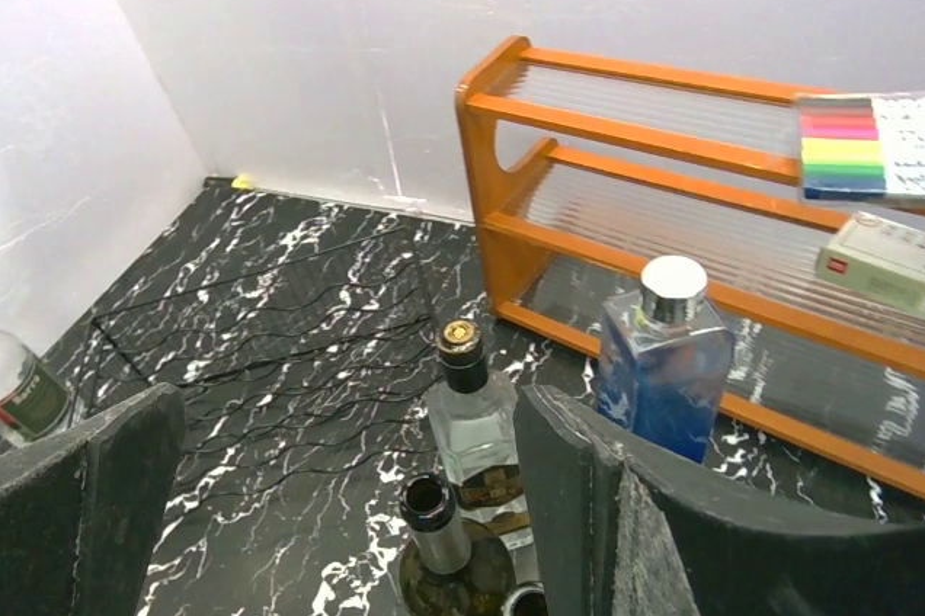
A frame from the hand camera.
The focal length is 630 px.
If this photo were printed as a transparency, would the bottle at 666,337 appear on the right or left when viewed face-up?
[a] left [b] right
[b]

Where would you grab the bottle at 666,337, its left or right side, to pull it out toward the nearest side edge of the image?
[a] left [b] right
[b]

